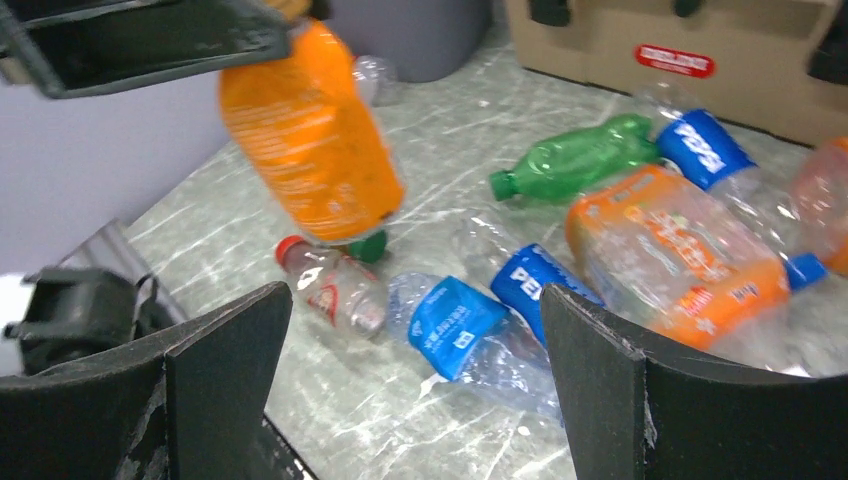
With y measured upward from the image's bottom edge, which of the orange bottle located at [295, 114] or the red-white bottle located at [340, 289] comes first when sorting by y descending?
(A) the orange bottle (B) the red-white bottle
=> A
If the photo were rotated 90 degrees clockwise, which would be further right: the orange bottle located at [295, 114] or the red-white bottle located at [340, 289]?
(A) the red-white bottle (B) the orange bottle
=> B
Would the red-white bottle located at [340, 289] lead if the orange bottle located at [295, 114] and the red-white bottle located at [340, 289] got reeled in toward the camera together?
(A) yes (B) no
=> B
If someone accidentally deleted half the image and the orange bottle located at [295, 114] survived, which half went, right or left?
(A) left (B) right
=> B
